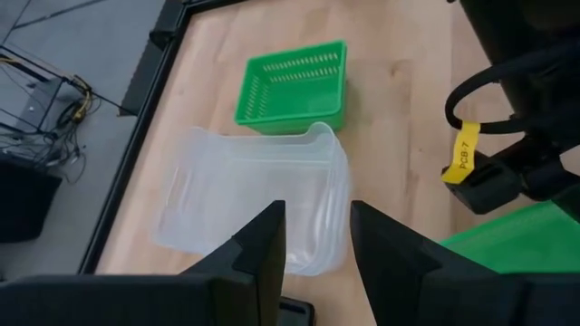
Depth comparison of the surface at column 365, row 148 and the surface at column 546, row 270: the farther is the surface at column 365, row 148.
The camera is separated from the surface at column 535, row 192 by 19.7 centimeters.
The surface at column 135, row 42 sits 238.8 centimeters from the camera.
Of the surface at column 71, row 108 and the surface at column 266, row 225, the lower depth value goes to the surface at column 266, row 225.
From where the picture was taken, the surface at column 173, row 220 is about 34.3 centimeters away.
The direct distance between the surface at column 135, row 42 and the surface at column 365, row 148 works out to 262.9 centimeters.
